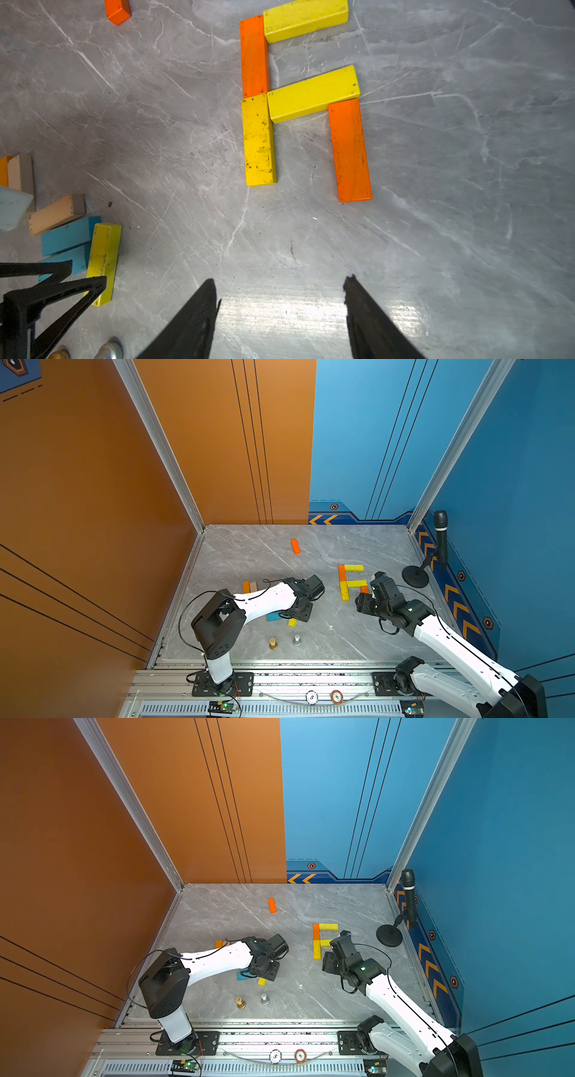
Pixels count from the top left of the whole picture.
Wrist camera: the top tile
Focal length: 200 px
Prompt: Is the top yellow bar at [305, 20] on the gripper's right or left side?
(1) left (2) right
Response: 2

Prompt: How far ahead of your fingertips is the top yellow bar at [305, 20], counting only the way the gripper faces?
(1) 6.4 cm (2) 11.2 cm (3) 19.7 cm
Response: 3

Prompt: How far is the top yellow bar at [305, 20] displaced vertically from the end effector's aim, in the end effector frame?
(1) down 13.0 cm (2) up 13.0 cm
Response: 2

